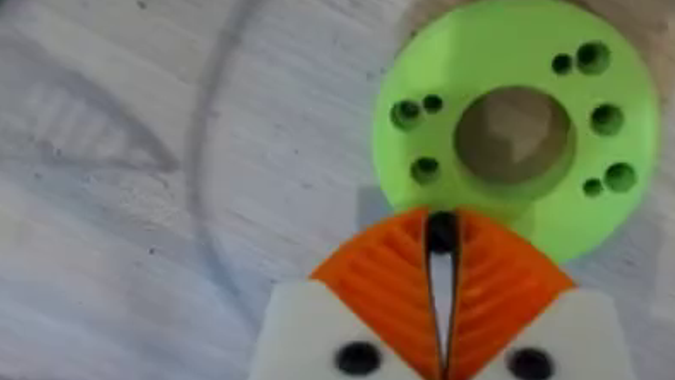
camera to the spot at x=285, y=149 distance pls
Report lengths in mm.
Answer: 223 millimeters
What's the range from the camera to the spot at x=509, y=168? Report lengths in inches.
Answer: 8.1 inches
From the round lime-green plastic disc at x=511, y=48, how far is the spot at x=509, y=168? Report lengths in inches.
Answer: 1.7 inches
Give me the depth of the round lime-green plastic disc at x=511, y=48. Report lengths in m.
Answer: 0.178 meters
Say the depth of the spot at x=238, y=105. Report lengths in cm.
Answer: 22.1 centimeters
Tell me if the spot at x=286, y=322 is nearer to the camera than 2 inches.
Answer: Nope
